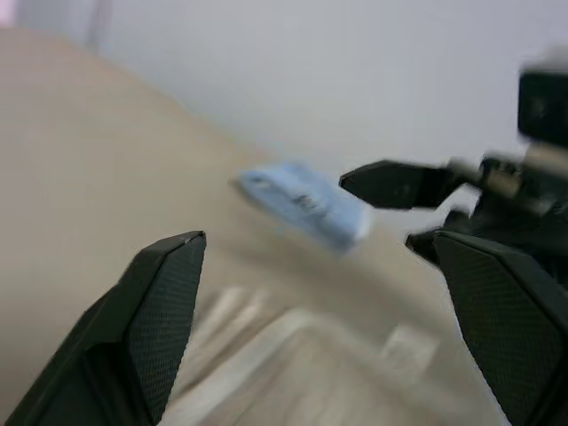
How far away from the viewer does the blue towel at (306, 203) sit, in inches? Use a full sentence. The blue towel at (306, 203) lies at roughly 16.7 inches from the camera.
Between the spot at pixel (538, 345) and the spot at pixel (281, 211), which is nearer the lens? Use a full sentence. Of the two, the spot at pixel (281, 211) and the spot at pixel (538, 345), the one nearest the camera is the spot at pixel (538, 345).
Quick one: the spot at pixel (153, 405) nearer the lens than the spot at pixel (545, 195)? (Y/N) Y
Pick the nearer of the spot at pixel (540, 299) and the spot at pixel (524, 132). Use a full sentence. Weighing the spot at pixel (540, 299) against the spot at pixel (524, 132) for camera distance, the nearer is the spot at pixel (540, 299).
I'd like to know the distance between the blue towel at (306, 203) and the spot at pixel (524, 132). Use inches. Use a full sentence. Taking depth into account, the blue towel at (306, 203) and the spot at pixel (524, 132) are 10.5 inches apart.
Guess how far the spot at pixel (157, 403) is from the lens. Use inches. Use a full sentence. The distance from the camera to the spot at pixel (157, 403) comes out to 2.7 inches.
